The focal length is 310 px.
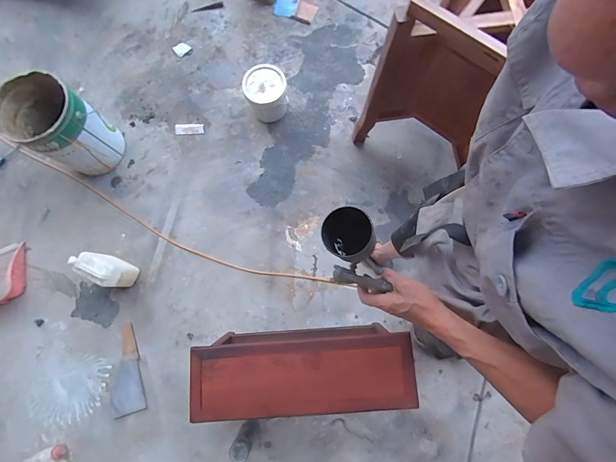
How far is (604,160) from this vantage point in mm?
164

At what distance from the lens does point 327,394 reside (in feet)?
3.06

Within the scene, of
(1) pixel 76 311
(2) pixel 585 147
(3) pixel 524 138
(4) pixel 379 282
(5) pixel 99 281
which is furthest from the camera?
(1) pixel 76 311

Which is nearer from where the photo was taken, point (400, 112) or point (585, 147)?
point (585, 147)

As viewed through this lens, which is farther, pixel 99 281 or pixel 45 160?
pixel 45 160

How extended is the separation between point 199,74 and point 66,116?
2.034 feet

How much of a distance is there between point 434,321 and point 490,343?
2.83 inches

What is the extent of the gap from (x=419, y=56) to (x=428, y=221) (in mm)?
680

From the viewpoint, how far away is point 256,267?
1.33 metres

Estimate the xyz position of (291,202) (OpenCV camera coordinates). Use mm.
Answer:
(-77, -127, 1390)

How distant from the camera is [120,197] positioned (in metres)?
1.39

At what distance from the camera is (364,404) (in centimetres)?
92.0

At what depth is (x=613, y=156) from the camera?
0.16 metres

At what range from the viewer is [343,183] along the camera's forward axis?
139.4 centimetres

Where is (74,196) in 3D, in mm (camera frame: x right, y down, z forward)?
(-1055, -156, 1387)

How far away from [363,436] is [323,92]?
4.887ft

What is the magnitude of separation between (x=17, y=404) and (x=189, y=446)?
73.6 centimetres

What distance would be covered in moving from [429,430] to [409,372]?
48.8 cm

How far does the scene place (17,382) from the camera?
126.0 centimetres

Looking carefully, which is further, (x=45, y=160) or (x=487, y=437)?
(x=45, y=160)

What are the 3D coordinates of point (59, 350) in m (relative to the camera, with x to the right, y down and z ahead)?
(-1.028, 0.493, 1.268)

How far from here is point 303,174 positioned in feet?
4.62

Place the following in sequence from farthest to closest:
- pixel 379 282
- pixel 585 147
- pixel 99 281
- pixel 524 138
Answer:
pixel 99 281 → pixel 379 282 → pixel 524 138 → pixel 585 147
